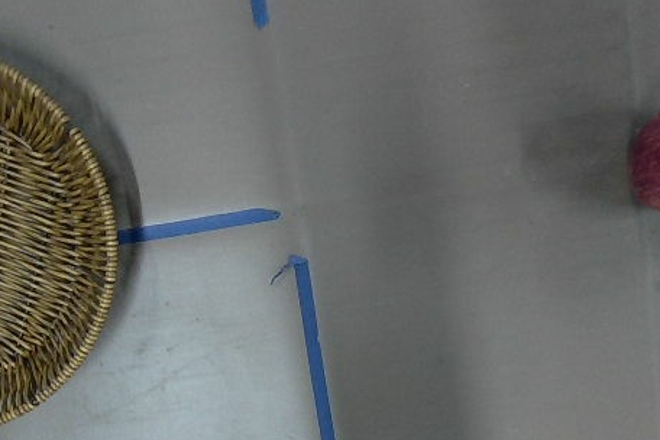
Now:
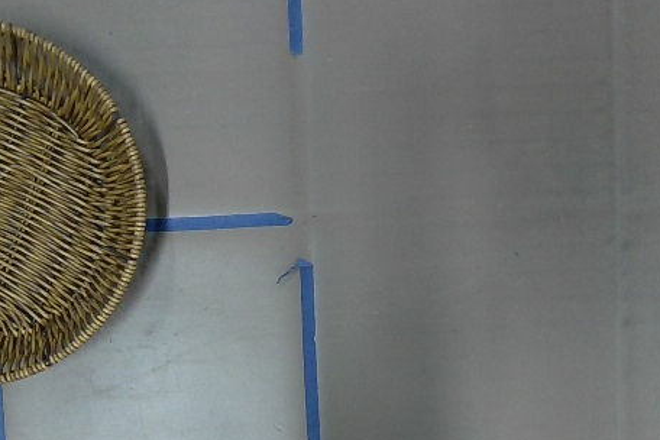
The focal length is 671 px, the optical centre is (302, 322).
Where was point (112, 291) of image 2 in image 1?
[91, 318]
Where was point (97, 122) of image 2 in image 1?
[49, 133]
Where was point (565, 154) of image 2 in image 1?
[578, 103]
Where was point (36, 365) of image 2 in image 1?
[23, 405]
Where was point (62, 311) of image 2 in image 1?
[44, 341]
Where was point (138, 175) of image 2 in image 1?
[102, 190]
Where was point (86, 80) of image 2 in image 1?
[28, 90]
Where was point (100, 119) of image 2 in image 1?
[52, 130]
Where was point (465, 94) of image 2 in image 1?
[459, 48]
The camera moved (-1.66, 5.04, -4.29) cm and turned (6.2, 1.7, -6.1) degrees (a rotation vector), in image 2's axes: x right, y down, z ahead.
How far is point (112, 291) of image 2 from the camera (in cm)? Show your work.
Match in image 1: (91, 318)
Lens distortion: small
Without the rotation = (91, 318) rotated by (-6.2, -1.7, 6.1) degrees = (66, 367)
Parallax in y = 367 - 291 = 76 px
Pixels from centre = 367 - 322 = 45 px
Depth = (focal length × move down - pixels from centre × move ahead) / parallax = (671 × 5.04 - 45 × (-4.29)) / 76 = (3381.84 - (-193.05)) / 76 = 3574.89 / 76 = 47.0 cm
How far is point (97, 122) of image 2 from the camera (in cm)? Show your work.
Match in image 1: (49, 133)
Lens distortion: small
Without the rotation = (49, 133) rotated by (-6.2, -1.7, 6.1) degrees = (51, 181)
Parallax in y = 181 - 122 = 59 px
Pixels from centre = 181 - 322 = -141 px
Depth = (focal length × move down - pixels from centre × move ahead) / parallax = (671 × 5.04 - (-141) × (-4.29)) / 59 = (3381.84 - 604.89) / 59 = 2776.95 / 59 = 47.1 cm
